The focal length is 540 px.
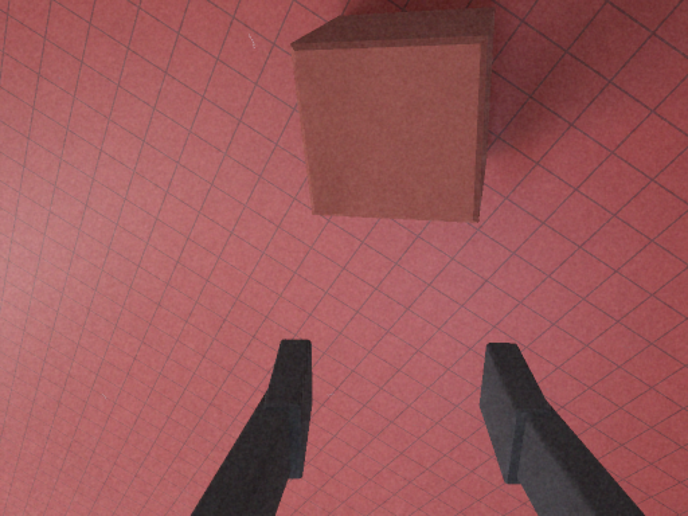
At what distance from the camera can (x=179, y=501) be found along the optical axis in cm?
31.8

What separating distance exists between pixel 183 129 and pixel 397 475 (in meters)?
0.178

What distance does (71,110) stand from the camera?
0.191 m

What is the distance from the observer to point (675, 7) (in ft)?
0.422

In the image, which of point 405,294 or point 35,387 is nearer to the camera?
point 405,294

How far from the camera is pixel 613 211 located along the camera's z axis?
158 millimetres

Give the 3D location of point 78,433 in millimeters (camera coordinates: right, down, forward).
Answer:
(-152, 100, 307)

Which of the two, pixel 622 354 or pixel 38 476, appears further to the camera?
pixel 38 476

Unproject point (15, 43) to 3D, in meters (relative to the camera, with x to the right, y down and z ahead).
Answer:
(-0.112, -0.073, 0.182)

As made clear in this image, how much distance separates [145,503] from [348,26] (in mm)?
312

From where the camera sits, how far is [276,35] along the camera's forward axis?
0.157m

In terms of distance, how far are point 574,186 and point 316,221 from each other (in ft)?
0.273

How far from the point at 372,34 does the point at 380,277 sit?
0.094 metres

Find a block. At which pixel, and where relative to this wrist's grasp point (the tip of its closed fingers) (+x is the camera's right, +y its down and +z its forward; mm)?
(397,113), offset (-1, -60, -13)

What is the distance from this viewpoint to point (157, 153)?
191 mm

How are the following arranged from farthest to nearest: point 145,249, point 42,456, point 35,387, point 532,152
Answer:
1. point 42,456
2. point 35,387
3. point 145,249
4. point 532,152

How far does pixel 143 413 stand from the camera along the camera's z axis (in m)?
0.279

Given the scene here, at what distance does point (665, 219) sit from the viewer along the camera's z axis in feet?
0.510
